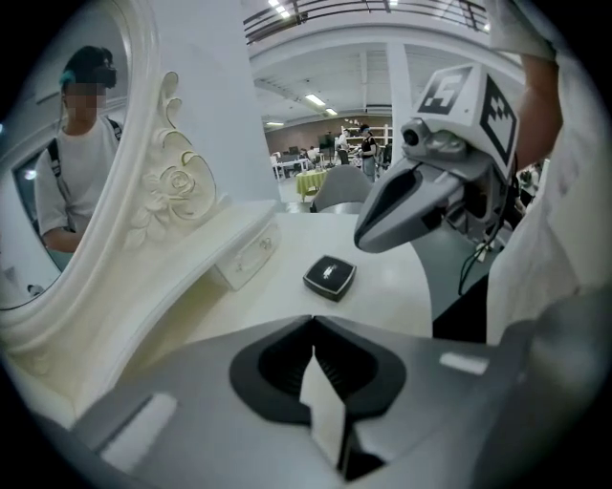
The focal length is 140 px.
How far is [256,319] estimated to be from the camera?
0.188 meters

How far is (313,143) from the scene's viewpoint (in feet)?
15.102

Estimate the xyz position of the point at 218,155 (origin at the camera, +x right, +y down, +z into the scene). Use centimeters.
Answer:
(-22.4, -21.9, 28.5)

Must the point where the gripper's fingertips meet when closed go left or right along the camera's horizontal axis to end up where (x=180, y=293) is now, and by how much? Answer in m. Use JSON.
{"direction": "left", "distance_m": 0.164}

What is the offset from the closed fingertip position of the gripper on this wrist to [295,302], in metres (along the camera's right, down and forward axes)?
(-0.030, 0.033, 0.094)

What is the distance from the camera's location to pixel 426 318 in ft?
0.483

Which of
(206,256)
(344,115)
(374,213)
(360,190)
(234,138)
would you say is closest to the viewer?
(374,213)

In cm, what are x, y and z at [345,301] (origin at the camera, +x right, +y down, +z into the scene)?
(5.1, 8.1, 19.3)

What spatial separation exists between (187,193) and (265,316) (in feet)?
0.856

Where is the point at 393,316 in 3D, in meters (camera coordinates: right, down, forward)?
(0.110, 0.095, 0.162)

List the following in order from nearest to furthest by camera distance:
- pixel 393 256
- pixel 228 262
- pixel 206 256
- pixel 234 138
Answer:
pixel 206 256, pixel 228 262, pixel 393 256, pixel 234 138

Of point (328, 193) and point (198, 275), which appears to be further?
point (328, 193)

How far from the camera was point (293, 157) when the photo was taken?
4.848 m

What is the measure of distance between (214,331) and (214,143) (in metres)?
0.395

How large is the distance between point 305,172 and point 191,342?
120.82 inches

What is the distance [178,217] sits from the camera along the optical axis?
212 mm

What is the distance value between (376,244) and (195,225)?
322 mm

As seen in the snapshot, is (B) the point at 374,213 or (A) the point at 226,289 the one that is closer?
(B) the point at 374,213

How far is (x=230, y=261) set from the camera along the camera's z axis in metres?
0.210

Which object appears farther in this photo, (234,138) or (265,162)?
(265,162)

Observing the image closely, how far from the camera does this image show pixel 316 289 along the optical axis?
20.5cm

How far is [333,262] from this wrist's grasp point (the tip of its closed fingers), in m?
0.124

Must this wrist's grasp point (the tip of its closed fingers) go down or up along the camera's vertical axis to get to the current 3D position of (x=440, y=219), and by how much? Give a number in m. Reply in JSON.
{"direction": "up", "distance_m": 0.072}

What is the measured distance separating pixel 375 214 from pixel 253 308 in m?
0.211

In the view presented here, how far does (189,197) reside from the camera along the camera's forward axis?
0.223 meters

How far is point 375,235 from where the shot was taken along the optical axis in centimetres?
11.9

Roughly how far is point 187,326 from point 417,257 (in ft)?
1.381
